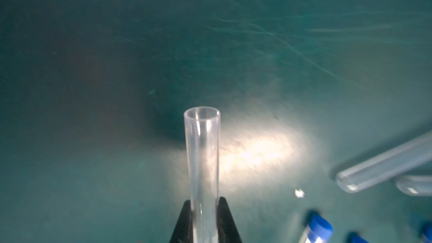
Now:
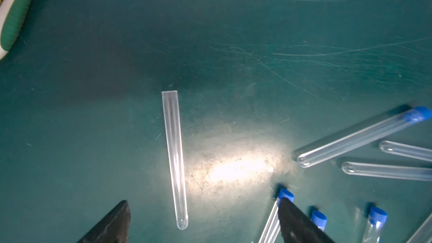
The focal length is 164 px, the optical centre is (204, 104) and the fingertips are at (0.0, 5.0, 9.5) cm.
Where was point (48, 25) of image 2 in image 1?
out of view
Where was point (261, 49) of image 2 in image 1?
[289, 24]
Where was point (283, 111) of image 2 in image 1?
[319, 114]
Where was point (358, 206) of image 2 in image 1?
[412, 227]
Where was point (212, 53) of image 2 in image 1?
[211, 37]
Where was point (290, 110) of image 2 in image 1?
[329, 112]
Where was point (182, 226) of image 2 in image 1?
out of view
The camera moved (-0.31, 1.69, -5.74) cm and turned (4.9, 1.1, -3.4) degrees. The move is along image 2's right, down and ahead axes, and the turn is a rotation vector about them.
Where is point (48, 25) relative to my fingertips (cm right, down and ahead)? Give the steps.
In image 1: out of view, so can't triangulate
Depth ~ 14.7 cm
Right of the camera ~ -14.0 cm
Down from the camera ~ -6.6 cm
From the fingertips = (right, down, depth) - fingertips = (-14.0, -6.6, 14.7) - (0.0, 5.0, 9.5) = (-14.0, -11.6, 5.2) cm
Between the fingers? no
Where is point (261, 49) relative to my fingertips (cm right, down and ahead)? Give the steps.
In image 1: (289, 24)
Lens distortion: small
Without the rotation = (289, 24) rotated by (-4.9, -1.1, 3.4) degrees = (286, 46)
Shift in x = 286 - 261 = 25 px
Pixels from centre = 286 - 204 = 82 px
Depth = (focal length * move right - pixels from centre * move ahead) / shift = (164 * (-0.31) - 82 * (-5.74)) / 25 = (-50.84 - (-470.68)) / 25 = 419.84 / 25 = 16.8 cm
Right of the camera ~ 5.9 cm
Down from the camera ~ -5.3 cm
From the fingertips = (right, down, depth) - fingertips = (5.9, -5.3, 16.8) - (0.0, 5.0, 9.5) = (5.9, -10.3, 7.3) cm
Between the fingers? no
